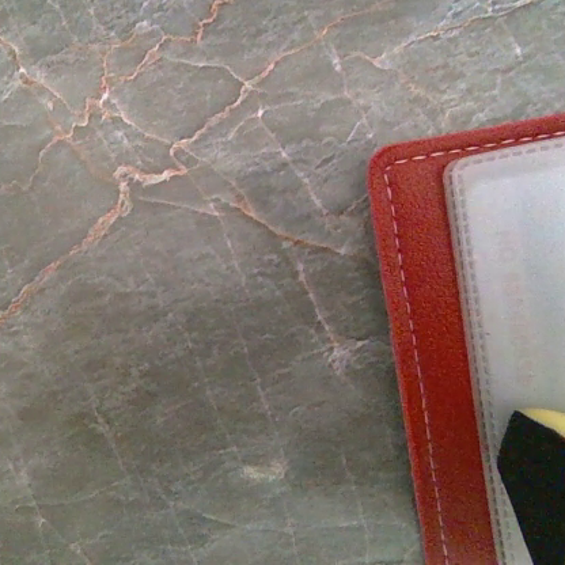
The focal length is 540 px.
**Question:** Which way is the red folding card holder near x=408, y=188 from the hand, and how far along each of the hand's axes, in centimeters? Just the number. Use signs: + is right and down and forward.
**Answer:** 3.0, -3.9, 2.2

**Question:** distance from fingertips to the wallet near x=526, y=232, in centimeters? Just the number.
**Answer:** 6.0

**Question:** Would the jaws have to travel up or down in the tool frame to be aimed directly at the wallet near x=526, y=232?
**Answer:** up

